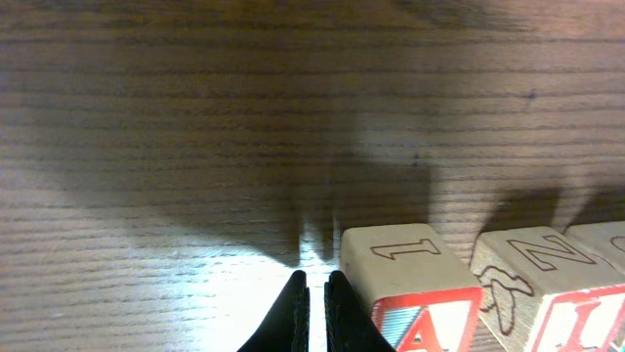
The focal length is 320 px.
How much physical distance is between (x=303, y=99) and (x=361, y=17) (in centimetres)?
2.4

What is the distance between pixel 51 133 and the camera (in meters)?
0.074

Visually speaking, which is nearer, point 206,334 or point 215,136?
point 215,136

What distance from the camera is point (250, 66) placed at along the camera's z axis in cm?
7.6

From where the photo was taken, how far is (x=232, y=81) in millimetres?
77

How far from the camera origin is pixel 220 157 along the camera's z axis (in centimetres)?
8.4

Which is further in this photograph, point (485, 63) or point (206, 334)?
point (206, 334)

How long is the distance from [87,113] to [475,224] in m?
0.118

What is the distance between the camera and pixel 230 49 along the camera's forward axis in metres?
0.074

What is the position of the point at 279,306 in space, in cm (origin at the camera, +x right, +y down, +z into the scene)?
(-0.8, 3.0, 7.3)

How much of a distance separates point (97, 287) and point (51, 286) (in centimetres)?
1.2

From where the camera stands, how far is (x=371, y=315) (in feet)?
0.253

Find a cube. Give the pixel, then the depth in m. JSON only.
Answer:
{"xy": [410, 285], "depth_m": 0.078}

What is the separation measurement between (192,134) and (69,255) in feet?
0.164

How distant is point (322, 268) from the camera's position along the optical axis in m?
0.104

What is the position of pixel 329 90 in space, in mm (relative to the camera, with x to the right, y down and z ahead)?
(4, -22, 82)

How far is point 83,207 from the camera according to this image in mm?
83

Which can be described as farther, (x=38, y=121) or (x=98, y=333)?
(x=98, y=333)
